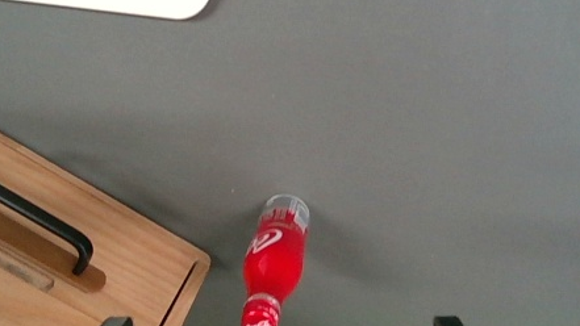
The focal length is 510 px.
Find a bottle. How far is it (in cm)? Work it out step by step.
Pixel: (275, 264)
Edge pixels: (244, 259), (302, 275)
Apparent size = √((302 − 244)² + (275 − 259)²) = 60 px
Physical size ≈ 5.2 cm
Distance from the camera = focal length × physical size / apparent size = 510 × 5.2 / 60 = 44.2 cm
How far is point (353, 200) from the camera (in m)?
0.538
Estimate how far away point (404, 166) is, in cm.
52.3
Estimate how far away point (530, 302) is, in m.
0.572
